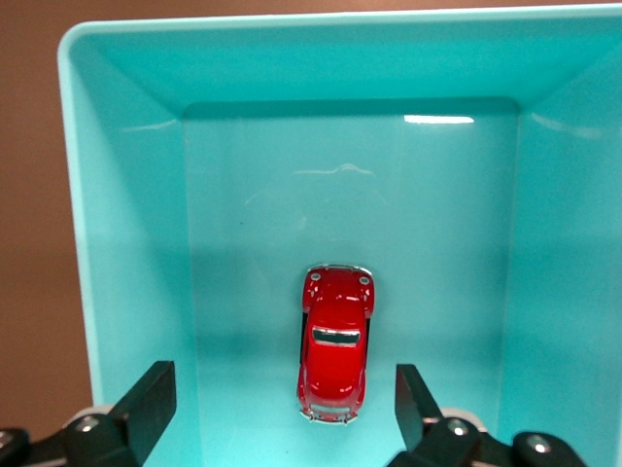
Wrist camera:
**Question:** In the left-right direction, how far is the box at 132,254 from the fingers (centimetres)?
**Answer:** Left by 9.0 cm.

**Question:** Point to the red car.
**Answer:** 336,341

